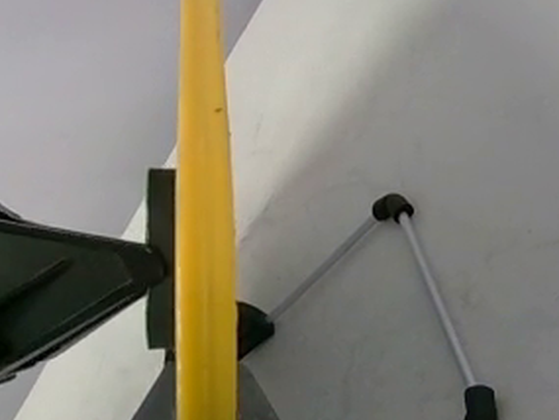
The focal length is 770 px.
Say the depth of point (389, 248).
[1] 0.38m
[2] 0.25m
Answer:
[1] 0.38m
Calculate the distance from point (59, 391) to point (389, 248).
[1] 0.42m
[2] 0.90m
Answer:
[1] 0.42m
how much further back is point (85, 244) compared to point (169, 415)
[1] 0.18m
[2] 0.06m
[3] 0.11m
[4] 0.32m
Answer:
[1] 0.18m
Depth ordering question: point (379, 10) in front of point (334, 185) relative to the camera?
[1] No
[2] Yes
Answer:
[1] No
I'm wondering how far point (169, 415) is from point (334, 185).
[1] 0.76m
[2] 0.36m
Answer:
[2] 0.36m
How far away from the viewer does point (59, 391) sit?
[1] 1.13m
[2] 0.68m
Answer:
[2] 0.68m
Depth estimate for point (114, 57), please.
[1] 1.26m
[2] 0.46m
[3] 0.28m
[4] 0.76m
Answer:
[4] 0.76m
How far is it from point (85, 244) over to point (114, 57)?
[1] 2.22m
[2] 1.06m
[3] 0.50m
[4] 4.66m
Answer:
[3] 0.50m
